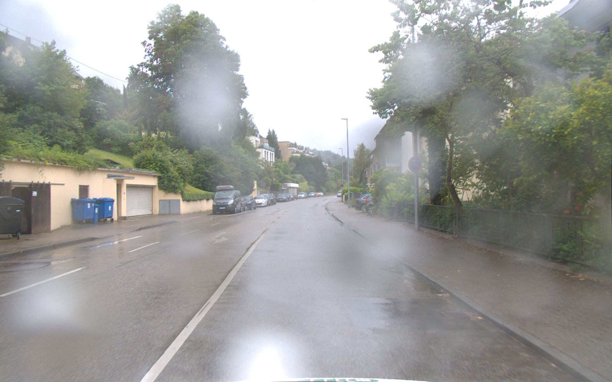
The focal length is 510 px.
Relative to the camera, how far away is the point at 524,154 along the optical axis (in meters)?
10.2

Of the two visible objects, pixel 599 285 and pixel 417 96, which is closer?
pixel 599 285

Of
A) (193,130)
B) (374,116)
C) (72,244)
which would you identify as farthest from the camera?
(193,130)

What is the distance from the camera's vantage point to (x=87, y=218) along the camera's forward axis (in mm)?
27704

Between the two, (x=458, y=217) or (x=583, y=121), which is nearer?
(x=583, y=121)

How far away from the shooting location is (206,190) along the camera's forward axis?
179ft

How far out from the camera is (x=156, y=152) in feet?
139

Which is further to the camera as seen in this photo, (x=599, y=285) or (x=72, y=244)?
(x=72, y=244)

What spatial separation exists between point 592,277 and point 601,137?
103 inches

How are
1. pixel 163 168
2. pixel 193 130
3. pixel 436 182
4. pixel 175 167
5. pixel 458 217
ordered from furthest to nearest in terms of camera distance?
pixel 193 130, pixel 175 167, pixel 163 168, pixel 436 182, pixel 458 217

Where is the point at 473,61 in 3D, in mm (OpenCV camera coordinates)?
(4138, -3052, 13073)

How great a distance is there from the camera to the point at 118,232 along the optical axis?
23.2 m

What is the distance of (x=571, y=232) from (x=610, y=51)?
468 centimetres

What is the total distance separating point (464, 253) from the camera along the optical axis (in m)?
12.5

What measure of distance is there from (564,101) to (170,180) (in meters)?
35.0

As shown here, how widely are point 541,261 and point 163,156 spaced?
3801cm

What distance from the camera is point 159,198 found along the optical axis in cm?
4080

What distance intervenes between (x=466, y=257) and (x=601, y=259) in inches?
142

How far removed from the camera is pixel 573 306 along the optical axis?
6745 mm

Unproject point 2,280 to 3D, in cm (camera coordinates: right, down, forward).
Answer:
(-600, 172, 1003)

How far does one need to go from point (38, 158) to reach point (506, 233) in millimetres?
21785

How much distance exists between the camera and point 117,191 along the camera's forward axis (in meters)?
31.6

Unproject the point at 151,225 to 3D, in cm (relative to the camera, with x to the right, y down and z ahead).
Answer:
(-856, 192, 2770)
